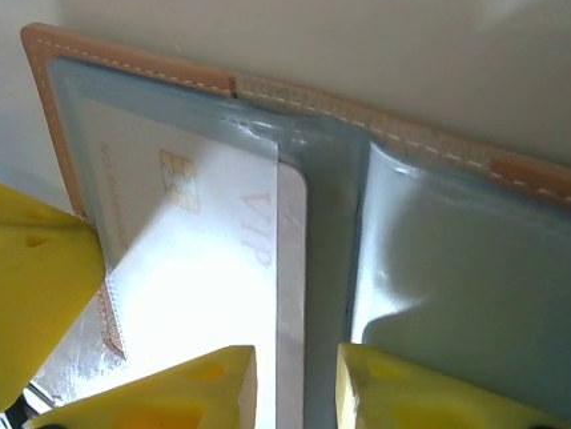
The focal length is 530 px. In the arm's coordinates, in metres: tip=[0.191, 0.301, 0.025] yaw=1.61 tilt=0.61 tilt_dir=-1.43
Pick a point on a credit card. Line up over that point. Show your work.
Credit card: at (213, 251)
Going straight down, the gripper lands at: (312, 353)
Error right in the image ≈ -0.023 m
Error up in the image ≈ 0.014 m
Image right, in the arm's axes = (cos(yaw), sin(yaw)) = (cos(1.61), sin(1.61)) = (-0.039, 0.999)
Image up, in the arm's axes = (-sin(yaw), cos(yaw)) = (-0.999, -0.039)
Move = error right × image right + error up × image up = -0.023 × (-0.039, 0.999) + 0.014 × (-0.999, -0.039) = (-0.013, -0.024) m
Goal = tip + move = (0.191, 0.301) + (-0.013, -0.024) = (0.178, 0.277) m
Distance to move = √((-0.013)² + (-0.024)²) = 0.027 m
Lined up before moving (within 0.02 m)? 0.027 ≥ 0.02, so no
